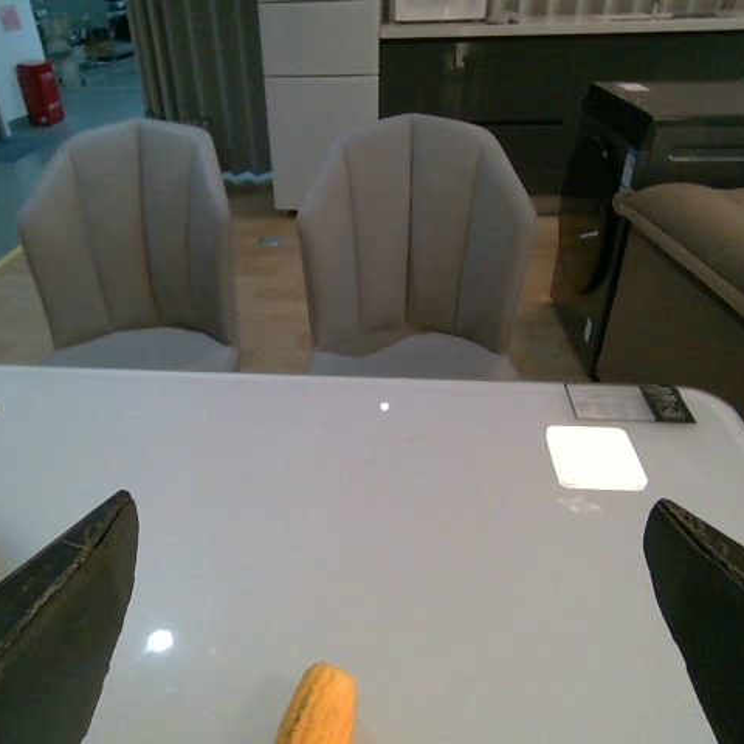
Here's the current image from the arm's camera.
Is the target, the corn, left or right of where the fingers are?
Left
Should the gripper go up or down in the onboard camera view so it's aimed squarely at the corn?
Down
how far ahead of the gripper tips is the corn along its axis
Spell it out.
Fifteen centimetres
